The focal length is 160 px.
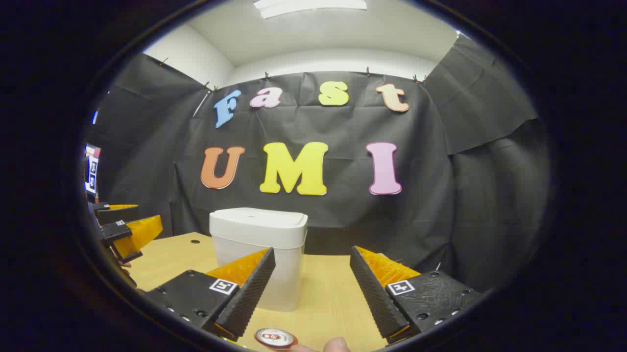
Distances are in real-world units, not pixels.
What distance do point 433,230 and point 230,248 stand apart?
0.89 m

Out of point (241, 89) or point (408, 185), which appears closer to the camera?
point (408, 185)

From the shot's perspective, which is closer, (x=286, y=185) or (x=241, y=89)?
(x=286, y=185)

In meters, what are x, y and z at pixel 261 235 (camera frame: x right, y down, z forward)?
(-0.097, 0.108, 0.250)

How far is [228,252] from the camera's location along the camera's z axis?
0.24 meters

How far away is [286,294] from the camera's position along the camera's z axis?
25.1 centimetres

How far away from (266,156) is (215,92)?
1.05 m

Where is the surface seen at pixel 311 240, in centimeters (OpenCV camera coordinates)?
(-2.4, 33.1, 72.9)

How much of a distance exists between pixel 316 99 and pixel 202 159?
0.88m

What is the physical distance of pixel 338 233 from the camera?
0.72 m

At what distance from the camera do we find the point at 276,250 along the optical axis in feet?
0.82

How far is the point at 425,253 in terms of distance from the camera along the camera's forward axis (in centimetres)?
61.6

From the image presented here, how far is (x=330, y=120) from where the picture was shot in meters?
0.82

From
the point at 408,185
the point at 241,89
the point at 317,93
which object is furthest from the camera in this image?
the point at 241,89

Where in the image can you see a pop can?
[275,338]

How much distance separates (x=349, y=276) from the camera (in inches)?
19.43

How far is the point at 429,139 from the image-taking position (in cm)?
66.9

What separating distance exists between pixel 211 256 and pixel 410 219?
98.6 cm
